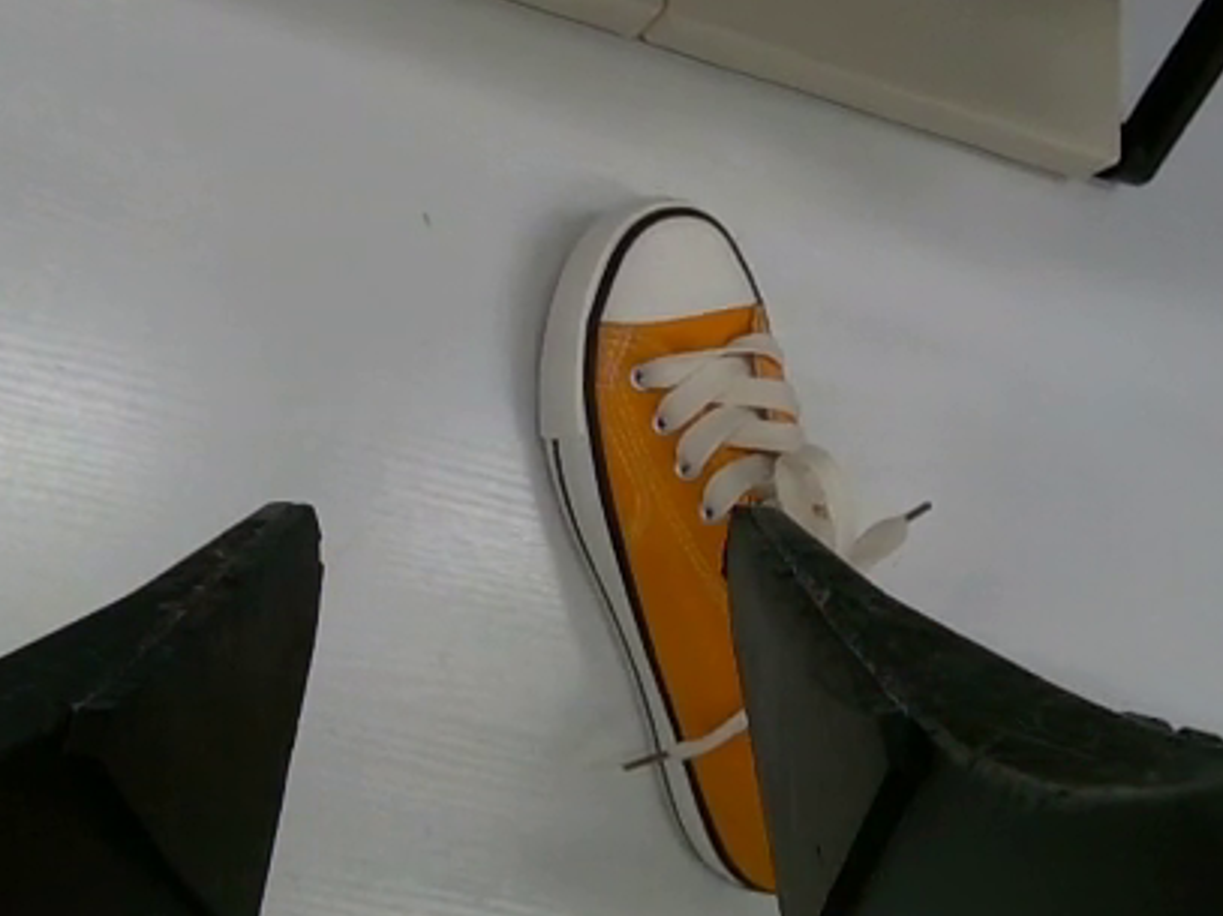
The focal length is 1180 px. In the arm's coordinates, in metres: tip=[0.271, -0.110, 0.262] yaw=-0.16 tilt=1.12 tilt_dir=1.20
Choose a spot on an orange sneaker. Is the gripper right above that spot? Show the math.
Orange sneaker: at (668, 409)
Where the gripper would land: (239, 582)
Error right in the image ≈ 0.134 m
Error up in the image ≈ 0.057 m
Image right, in the arm's axes = (cos(yaw), sin(yaw)) = (cos(-0.16), sin(-0.16)) = (0.987, -0.159)
Image up, in the arm's axes = (-sin(yaw), cos(yaw)) = (0.159, 0.987)
Move = error right × image right + error up × image up = 0.134 × (0.987, -0.159) + 0.057 × (0.159, 0.987) = (0.141, 0.035) m
Goal = tip + move = (0.271, -0.110) + (0.141, 0.035) = (0.412, -0.075) m
Distance to move = √(0.141² + 0.035²) = 0.145 m
Lined up (within 0.02 m)? 0.145 ≥ 0.02, so no
